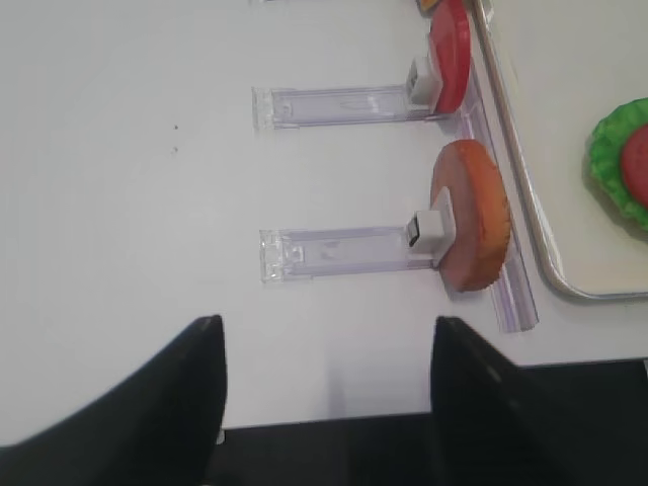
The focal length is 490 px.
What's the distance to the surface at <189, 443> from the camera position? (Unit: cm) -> 9.4
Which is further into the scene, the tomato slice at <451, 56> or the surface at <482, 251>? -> tomato slice at <451, 56>
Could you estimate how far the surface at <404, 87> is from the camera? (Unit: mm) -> 419
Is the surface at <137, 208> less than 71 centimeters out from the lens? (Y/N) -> Y
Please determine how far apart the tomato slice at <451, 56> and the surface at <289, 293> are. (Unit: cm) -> 20.3
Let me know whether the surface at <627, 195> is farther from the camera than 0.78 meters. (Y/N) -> N
